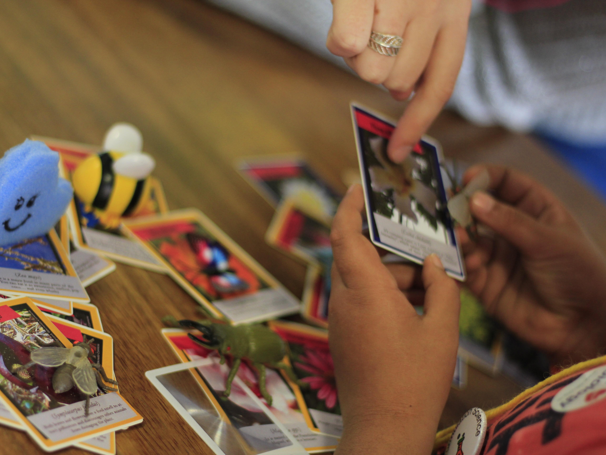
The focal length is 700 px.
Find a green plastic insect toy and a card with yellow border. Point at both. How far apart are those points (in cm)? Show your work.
Green plastic insect toy: at (245, 349), depth: about 33.1 cm
Card with yellow border: at (212, 267), depth: about 39.9 cm
Gap in the image plane: about 4.0 cm
Depth gap = 39.9 - 33.1 = 6.8 cm
Distance = sqrt(gap in the image plane^2 + depth gap^2) = sqrt(4.0^2 + 6.8^2) = 7.9 cm
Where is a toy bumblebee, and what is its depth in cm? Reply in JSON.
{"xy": [115, 177], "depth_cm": 37.7}
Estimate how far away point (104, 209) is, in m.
0.381
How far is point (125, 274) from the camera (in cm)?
36.1
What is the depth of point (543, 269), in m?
0.424
